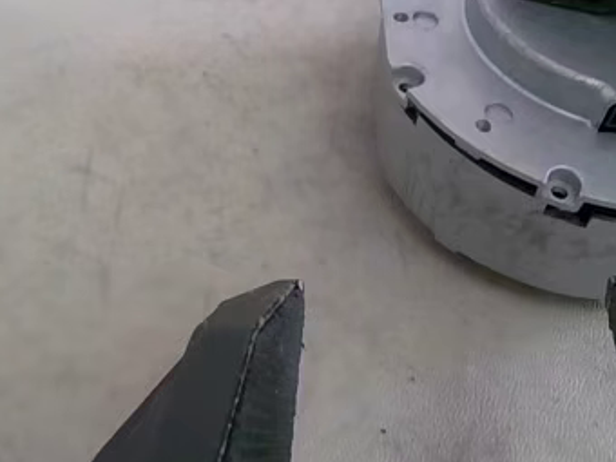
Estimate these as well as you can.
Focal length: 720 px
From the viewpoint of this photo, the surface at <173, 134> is 15 centimetres away.
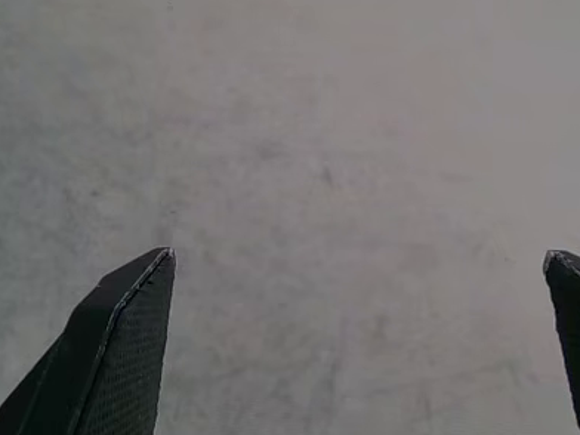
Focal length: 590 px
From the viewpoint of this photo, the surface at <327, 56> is 24 centimetres away.
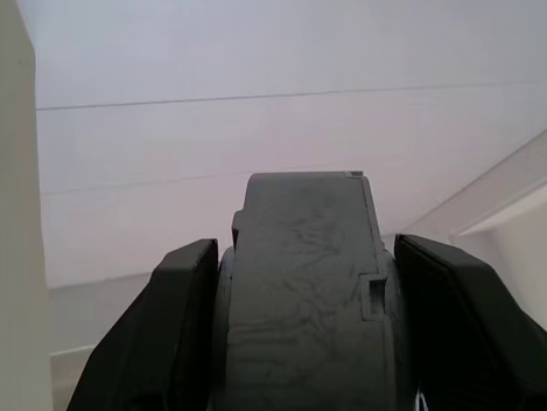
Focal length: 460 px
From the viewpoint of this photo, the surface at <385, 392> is 7 centimetres away.
